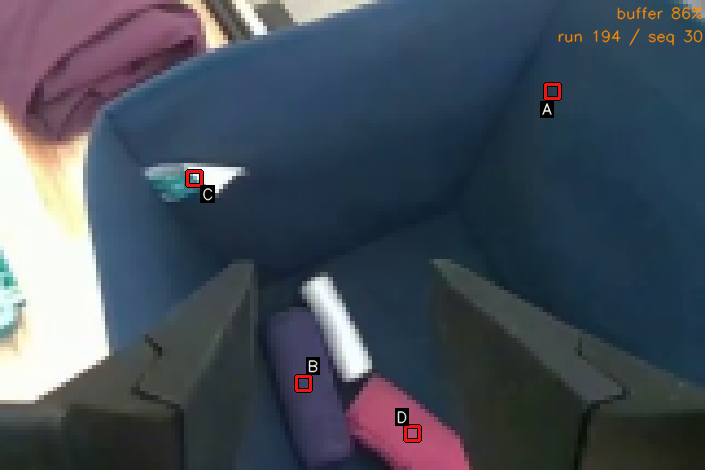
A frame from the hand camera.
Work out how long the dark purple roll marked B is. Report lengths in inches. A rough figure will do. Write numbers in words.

Four inches.

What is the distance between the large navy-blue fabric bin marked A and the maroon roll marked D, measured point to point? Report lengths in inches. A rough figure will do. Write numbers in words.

Nine inches.

